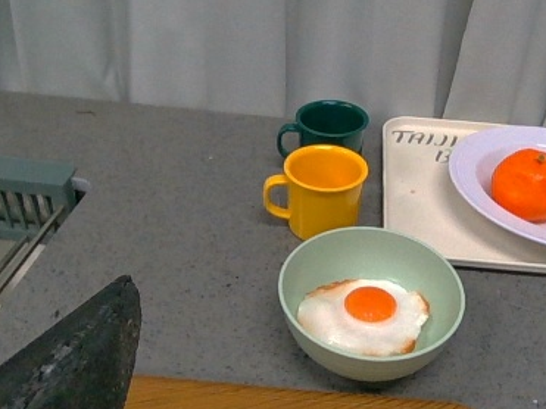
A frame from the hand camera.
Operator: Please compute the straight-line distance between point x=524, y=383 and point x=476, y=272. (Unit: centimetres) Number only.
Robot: 12.4
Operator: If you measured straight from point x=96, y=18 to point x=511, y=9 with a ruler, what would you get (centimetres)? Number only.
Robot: 49.7
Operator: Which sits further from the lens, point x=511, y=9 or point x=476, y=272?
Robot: point x=511, y=9
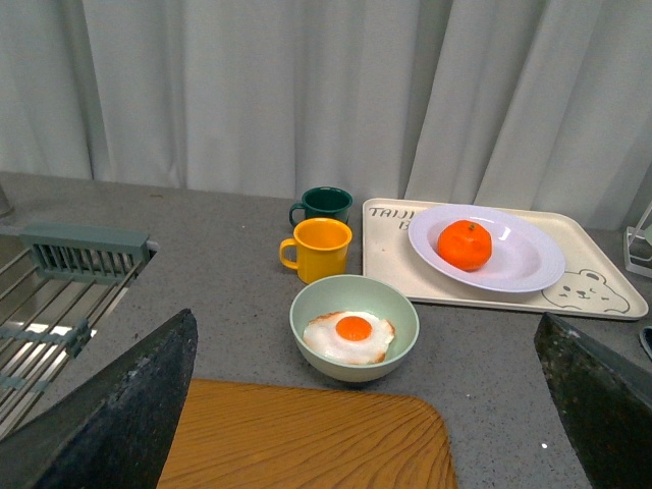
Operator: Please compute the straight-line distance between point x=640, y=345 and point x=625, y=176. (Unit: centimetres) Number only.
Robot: 32.1
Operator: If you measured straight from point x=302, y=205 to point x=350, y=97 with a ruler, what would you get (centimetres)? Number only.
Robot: 20.0
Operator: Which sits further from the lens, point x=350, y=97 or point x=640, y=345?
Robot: point x=350, y=97
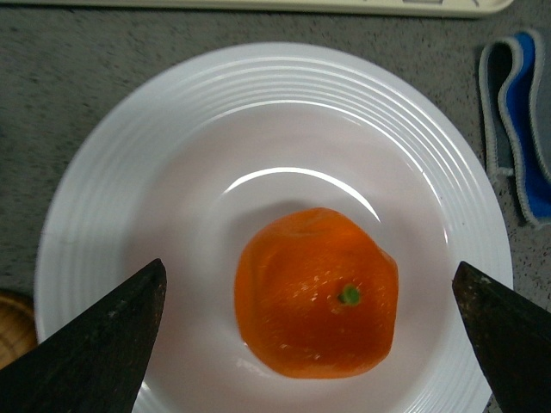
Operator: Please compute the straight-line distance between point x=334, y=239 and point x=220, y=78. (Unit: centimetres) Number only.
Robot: 9.4
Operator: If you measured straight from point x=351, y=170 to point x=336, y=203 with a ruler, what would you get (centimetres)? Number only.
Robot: 2.0
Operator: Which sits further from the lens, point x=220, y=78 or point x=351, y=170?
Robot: point x=351, y=170
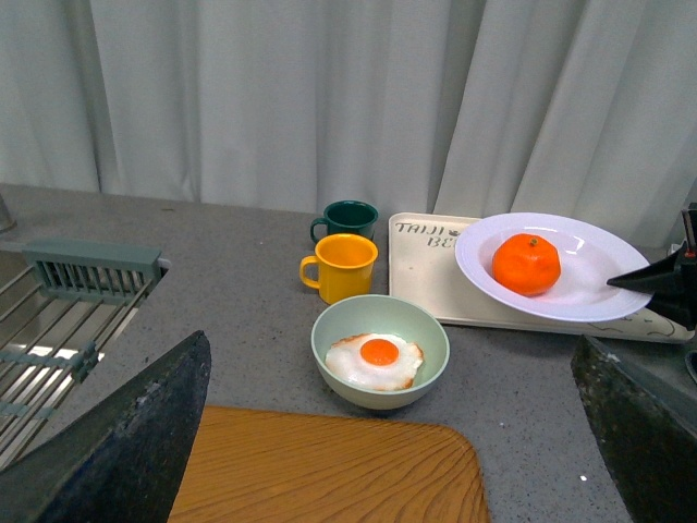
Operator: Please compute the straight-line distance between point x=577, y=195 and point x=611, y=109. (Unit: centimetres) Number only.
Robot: 13.4
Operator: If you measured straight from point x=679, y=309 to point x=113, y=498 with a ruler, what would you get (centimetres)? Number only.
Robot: 53.9
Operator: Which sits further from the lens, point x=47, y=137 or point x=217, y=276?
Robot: point x=47, y=137
